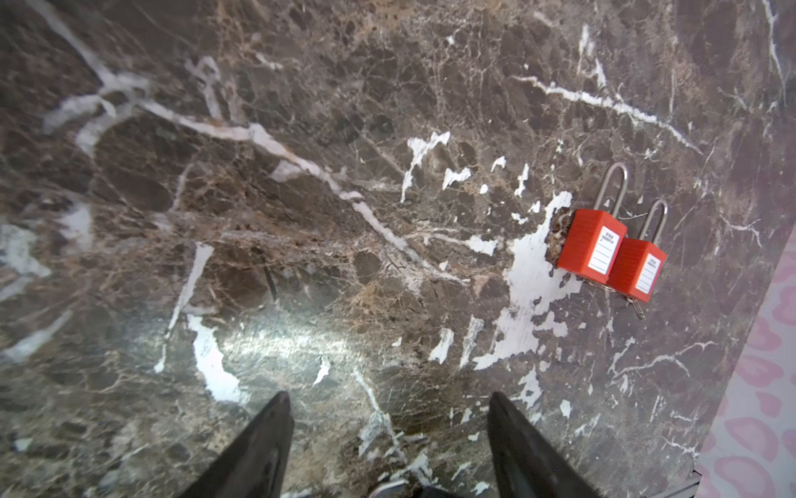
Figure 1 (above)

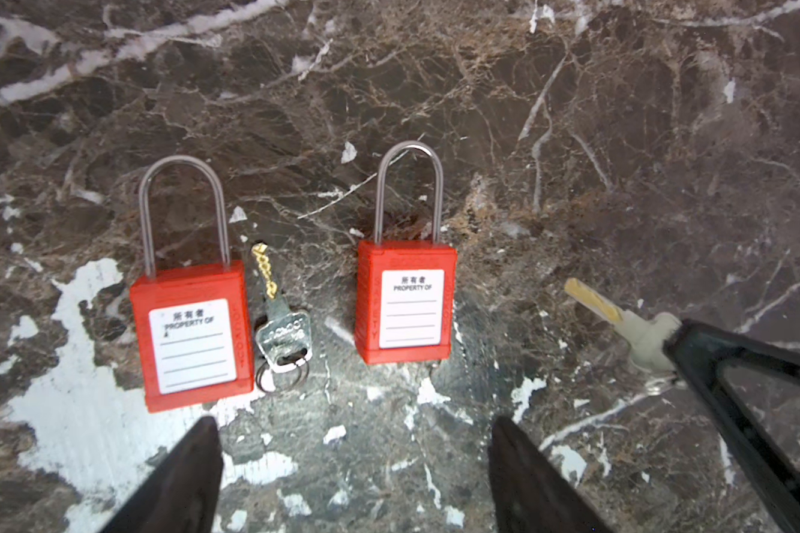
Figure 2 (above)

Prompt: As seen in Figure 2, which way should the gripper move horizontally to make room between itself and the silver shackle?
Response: Right.

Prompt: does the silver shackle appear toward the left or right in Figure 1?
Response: Right.

